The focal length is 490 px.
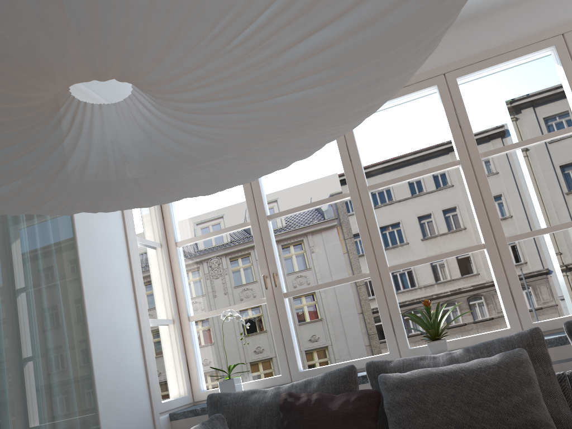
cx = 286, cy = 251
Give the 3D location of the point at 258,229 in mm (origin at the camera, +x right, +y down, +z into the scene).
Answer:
(-180, -149, 3289)

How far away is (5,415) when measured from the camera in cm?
188

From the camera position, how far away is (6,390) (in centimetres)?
192

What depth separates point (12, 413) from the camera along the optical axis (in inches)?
75.4

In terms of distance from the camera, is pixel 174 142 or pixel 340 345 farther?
pixel 340 345

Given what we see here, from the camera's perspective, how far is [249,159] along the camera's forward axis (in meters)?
1.15

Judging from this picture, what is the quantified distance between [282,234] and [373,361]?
60.3m

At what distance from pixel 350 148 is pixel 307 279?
2292 inches

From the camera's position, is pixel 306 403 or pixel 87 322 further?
pixel 87 322

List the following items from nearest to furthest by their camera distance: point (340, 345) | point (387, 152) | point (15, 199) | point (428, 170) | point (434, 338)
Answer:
point (15, 199), point (434, 338), point (428, 170), point (387, 152), point (340, 345)

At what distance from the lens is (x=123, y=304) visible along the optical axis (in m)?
2.79

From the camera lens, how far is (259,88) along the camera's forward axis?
847mm

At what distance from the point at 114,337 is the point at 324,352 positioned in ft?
191

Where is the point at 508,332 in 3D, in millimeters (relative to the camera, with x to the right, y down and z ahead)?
(1249, 451, 2772)

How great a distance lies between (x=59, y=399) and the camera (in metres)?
2.16

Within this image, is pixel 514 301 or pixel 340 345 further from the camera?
pixel 340 345

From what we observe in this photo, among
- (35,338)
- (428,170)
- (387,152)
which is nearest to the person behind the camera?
(35,338)

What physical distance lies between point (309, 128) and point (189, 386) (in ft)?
8.42

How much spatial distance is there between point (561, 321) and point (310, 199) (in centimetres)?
5917

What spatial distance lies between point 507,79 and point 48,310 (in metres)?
26.4

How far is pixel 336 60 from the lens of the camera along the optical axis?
0.84 meters

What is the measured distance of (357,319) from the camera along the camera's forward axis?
58.4m

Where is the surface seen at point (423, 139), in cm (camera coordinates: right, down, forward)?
(750, -611, 2689)
